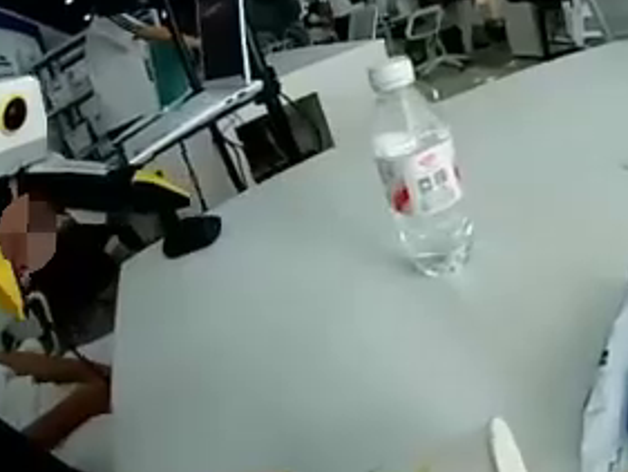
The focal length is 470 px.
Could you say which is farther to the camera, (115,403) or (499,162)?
(499,162)

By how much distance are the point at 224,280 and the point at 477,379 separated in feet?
1.098

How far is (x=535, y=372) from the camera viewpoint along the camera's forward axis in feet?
0.872

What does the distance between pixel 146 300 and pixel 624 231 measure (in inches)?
21.54

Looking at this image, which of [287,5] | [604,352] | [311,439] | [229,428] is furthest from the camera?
[287,5]

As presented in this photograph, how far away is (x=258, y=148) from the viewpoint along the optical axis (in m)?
2.132

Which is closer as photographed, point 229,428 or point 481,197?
point 229,428

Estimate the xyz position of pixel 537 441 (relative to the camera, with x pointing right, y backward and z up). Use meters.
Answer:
(0.120, -0.224, -0.116)

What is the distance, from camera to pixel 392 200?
14.46 inches

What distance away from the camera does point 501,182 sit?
0.494 meters

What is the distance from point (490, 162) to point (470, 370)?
1.107 feet

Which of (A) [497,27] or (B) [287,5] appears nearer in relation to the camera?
(A) [497,27]

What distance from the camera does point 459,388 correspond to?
282 millimetres

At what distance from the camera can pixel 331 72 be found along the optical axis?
2.131 m

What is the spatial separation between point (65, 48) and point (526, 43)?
4385 millimetres

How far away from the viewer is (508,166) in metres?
0.525

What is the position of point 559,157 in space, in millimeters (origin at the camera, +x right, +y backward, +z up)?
(284, -497, 97)

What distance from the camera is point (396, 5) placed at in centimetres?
505.4

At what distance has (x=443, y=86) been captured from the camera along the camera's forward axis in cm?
381.3

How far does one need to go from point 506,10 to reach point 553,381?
13.982 feet

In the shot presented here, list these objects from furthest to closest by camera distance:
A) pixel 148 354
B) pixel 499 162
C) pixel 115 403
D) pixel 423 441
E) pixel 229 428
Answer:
pixel 499 162 → pixel 148 354 → pixel 115 403 → pixel 229 428 → pixel 423 441

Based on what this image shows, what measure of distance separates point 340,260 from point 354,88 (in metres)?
1.864

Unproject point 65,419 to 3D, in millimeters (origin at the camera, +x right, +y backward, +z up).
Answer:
(-551, -851, -358)
